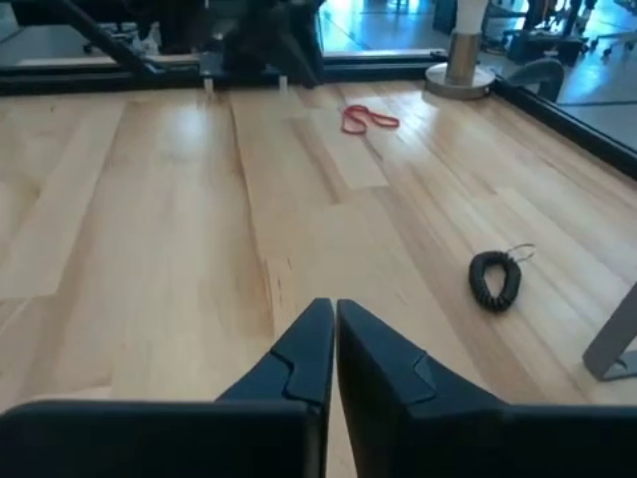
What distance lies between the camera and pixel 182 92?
600 mm

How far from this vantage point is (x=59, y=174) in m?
0.402

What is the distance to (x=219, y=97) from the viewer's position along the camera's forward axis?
586 millimetres

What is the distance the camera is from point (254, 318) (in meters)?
0.270

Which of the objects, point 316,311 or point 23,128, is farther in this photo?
point 23,128

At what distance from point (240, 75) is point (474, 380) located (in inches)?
21.18

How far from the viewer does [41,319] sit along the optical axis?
10.18 inches

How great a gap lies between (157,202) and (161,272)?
96 mm

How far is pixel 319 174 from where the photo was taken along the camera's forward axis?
1.396 feet

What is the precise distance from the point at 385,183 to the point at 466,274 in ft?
0.446

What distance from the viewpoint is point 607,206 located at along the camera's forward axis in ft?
1.315

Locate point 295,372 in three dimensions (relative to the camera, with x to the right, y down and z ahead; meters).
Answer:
(-0.004, 0.021, 0.067)

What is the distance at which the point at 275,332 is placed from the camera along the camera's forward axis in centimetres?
26.1

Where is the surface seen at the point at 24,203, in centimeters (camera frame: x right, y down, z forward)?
(-25.6, -3.1, 36.0)

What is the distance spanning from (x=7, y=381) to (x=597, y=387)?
0.325 meters

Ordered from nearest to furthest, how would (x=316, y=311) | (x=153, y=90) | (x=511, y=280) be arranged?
(x=316, y=311)
(x=511, y=280)
(x=153, y=90)

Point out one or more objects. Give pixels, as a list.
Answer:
- red rubber band (369,120)

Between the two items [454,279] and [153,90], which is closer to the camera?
[454,279]
